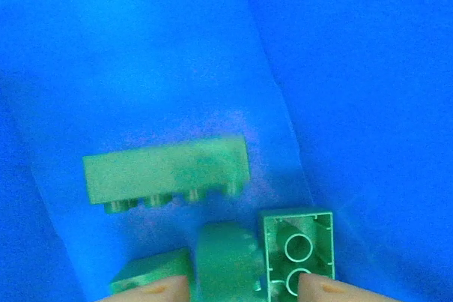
Say the blue bin located at (347, 94) is blown rightward. Does it drift toward the edge or the middle of the image?
1) the middle 2) the edge
Answer: 2) the edge
For a grab at the centre of this view, which way should the robot correct to get the green brick located at (150, 174), left or right?
1) left 2) right
Answer: 1) left
